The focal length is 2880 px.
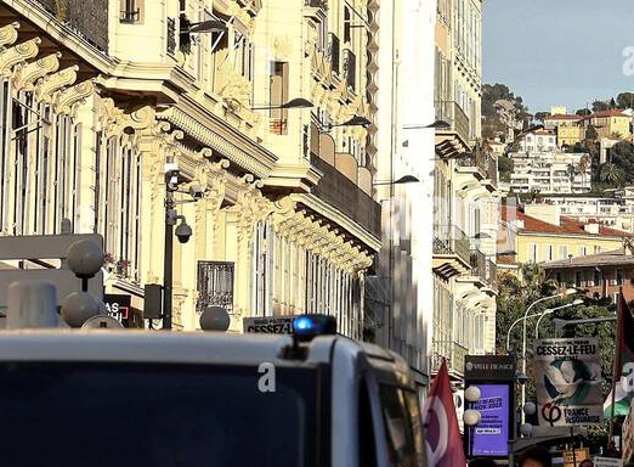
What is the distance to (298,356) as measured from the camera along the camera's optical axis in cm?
647

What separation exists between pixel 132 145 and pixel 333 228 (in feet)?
77.9

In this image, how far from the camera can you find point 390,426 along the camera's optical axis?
23.3ft

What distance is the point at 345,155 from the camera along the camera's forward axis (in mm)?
75086

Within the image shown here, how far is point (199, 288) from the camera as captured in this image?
5246 centimetres

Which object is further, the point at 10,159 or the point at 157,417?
the point at 10,159

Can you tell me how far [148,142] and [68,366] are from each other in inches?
1696

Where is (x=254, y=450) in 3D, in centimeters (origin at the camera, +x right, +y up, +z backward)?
(-13, -47, -623)

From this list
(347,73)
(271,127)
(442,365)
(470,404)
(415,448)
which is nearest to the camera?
(415,448)

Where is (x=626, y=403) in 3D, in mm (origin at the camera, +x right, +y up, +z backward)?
(3944, -2163, -36672)

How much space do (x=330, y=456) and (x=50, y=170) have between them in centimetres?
3733

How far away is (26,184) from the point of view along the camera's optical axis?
41911mm

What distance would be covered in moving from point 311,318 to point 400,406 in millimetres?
841

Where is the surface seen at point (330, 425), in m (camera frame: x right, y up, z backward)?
(0.03, -0.42, -6.26)

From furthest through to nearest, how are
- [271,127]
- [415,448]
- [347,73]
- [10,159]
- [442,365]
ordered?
[347,73] > [271,127] > [10,159] > [442,365] > [415,448]

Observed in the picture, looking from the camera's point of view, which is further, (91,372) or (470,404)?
(470,404)

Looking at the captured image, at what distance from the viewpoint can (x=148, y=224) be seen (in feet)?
166

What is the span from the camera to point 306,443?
6224 millimetres

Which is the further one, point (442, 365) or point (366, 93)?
point (366, 93)

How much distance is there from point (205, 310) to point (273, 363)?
14632mm

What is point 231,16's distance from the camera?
5715 centimetres

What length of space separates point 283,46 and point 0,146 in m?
23.5

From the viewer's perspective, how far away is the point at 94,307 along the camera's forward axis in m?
16.8
